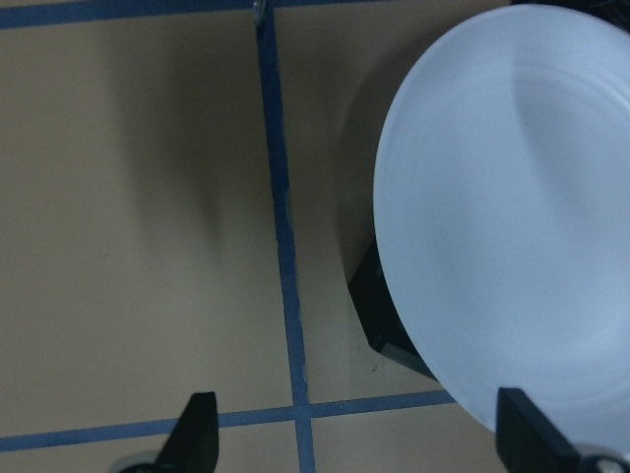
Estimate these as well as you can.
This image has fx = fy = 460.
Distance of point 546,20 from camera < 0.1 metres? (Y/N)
N
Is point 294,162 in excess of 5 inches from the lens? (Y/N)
Y
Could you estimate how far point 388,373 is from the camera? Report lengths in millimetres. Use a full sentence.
In this image, the depth of point 388,373 is roughly 281 millimetres.
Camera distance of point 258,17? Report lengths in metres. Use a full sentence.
Seen from the camera, point 258,17 lies at a depth of 0.231 metres.
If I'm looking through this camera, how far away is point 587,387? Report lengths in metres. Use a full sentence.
The estimated depth of point 587,387 from the camera is 0.228 metres.
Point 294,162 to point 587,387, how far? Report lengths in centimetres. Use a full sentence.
A string stretched from point 294,162 to point 587,387 would measure 18.9 centimetres.
